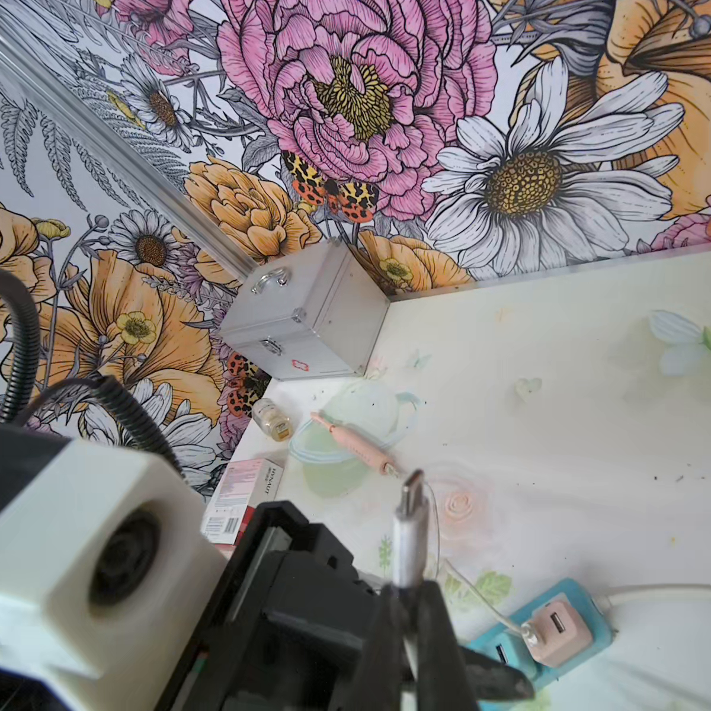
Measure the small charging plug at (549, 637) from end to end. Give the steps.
True size ≈ 4.5 cm
Edges: (529, 651), (580, 617)
Apparent size = √((580 - 529)² + (651 - 617)²) = 61 px
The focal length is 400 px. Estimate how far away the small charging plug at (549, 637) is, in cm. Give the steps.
Depth = focal length × true size / apparent size = 400 × 4.5 / 61 = 29.5 cm
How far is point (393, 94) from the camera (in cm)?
46.4
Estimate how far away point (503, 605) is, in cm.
39.1
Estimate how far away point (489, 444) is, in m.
0.49
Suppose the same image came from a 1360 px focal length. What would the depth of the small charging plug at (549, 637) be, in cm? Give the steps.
Depth = focal length × true size / apparent size = 1360 × 4.5 / 61 = 100.3 cm
